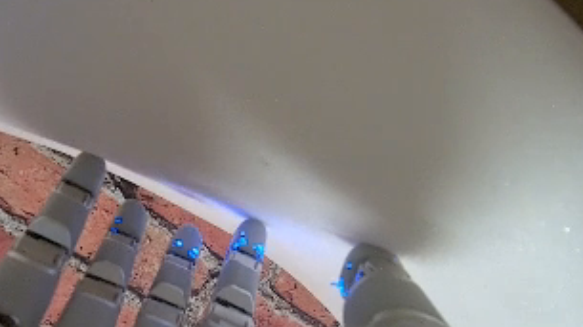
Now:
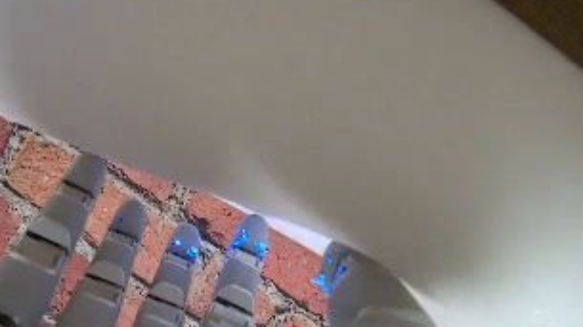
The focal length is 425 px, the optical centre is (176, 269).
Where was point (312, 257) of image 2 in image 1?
hidden
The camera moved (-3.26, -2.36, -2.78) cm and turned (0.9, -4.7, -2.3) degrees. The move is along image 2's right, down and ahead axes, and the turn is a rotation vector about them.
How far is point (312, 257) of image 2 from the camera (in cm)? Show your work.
Same point in image 1: hidden, so can't triangulate
Estimated depth ~ 41.9 cm
